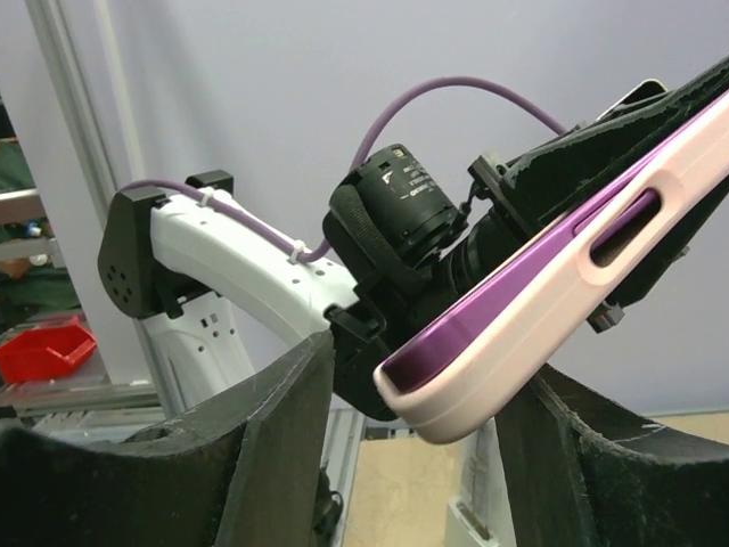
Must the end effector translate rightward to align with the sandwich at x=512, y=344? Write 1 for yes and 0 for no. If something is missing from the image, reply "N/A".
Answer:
N/A
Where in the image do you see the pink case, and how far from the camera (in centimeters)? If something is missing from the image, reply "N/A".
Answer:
x=558, y=319, 8.8 centimeters
